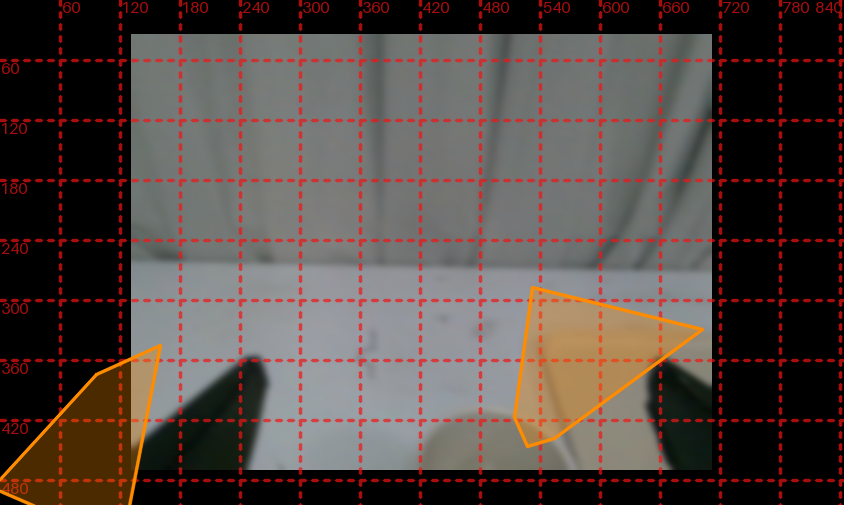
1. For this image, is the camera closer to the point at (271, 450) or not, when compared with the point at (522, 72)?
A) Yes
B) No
A) Yes
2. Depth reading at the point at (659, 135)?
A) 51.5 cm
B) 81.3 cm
A) 51.5 cm
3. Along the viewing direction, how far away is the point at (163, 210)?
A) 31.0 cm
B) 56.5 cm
B) 56.5 cm
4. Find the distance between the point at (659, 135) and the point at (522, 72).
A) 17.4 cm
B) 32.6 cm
A) 17.4 cm
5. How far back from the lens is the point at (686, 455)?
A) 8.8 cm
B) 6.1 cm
A) 8.8 cm
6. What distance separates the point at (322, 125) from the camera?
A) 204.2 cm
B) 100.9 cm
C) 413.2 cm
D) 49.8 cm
D) 49.8 cm
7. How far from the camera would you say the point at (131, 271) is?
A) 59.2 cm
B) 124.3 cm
A) 59.2 cm
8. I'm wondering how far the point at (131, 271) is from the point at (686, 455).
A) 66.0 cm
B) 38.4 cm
A) 66.0 cm
